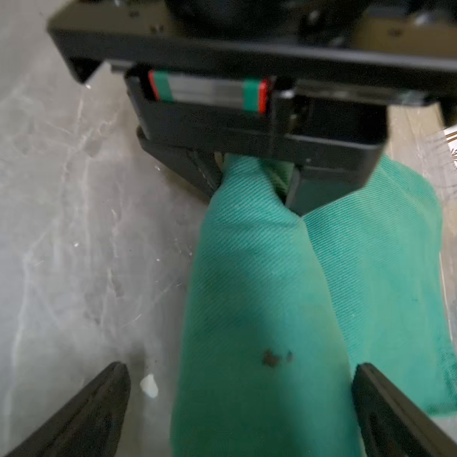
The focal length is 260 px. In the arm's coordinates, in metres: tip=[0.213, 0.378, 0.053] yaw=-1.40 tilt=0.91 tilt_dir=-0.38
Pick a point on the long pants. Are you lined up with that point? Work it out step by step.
Long pants: pixel (259, 296)
Where the gripper would land if lowered vertically: (234, 375)
Error right in the image ≈ 0.003 m
Error up in the image ≈ 0.026 m
Image right, in the arm's axes = (cos(yaw), sin(yaw)) = (cos(-1.40), sin(-1.40)) = (0.170, -0.985)
Image up, in the arm's axes = (-sin(yaw), cos(yaw)) = (0.985, 0.170)
Move = error right × image right + error up × image up = 0.003 × (0.170, -0.985) + 0.026 × (0.985, 0.170) = (0.026, 0.001) m
New position = tip + move = (0.213, 0.378) + (0.026, 0.001) = (0.239, 0.379) m
Length of the move = √(0.026² + 0.001²) = 0.026 m
Lined up (within 0.02 m)? 0.026 ≥ 0.02, so no
